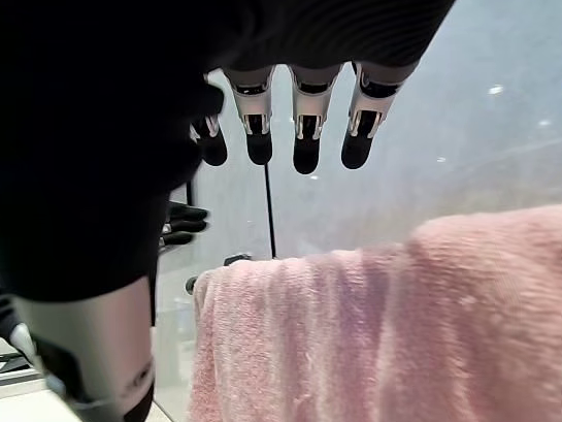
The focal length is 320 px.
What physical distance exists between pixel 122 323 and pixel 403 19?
0.094 m

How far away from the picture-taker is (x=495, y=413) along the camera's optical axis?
0.125m

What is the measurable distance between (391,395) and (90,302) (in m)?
0.138

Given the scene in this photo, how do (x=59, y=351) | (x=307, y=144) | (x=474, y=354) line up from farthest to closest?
1. (x=307, y=144)
2. (x=474, y=354)
3. (x=59, y=351)

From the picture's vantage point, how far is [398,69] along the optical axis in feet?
0.359

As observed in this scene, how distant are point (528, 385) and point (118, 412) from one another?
0.461 feet

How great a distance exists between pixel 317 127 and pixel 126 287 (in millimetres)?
125

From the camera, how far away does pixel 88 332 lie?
0.067 m

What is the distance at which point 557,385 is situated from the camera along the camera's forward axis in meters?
0.113

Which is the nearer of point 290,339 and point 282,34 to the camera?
point 282,34

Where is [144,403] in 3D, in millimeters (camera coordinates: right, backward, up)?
(-34, -79, -49)

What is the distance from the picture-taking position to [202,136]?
0.537 feet

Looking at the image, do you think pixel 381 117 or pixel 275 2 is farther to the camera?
pixel 381 117

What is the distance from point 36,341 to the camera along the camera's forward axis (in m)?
0.068

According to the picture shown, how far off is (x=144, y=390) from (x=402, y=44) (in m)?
0.109

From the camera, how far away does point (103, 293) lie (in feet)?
0.212

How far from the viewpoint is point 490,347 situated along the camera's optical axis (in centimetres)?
13.0

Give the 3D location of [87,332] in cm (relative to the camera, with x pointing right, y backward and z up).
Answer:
(-4.0, -6.6, -2.5)

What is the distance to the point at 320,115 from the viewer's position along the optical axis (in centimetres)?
15.7

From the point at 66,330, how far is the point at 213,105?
0.183 ft

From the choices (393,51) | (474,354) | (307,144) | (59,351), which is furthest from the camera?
(307,144)

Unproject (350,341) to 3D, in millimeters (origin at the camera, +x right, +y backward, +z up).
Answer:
(33, -153, -63)

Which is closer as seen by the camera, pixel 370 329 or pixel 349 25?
pixel 349 25
